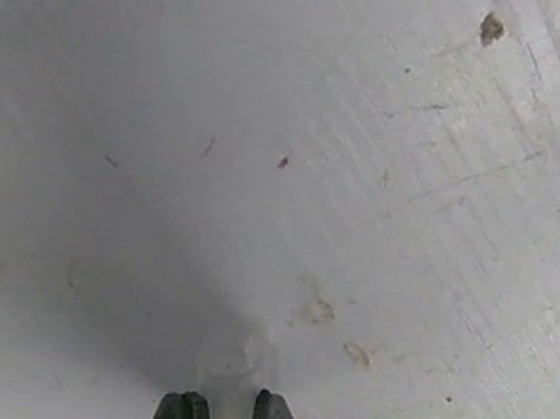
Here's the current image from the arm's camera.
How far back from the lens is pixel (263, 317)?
5.7 inches

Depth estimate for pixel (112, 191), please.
5.2 inches

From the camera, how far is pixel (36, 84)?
4.9 inches

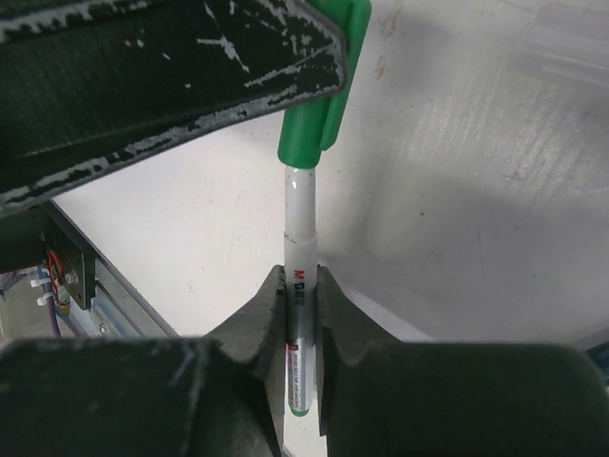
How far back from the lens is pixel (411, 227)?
5.0 inches

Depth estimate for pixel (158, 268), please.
9.7 inches

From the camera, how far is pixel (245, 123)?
6.6 inches

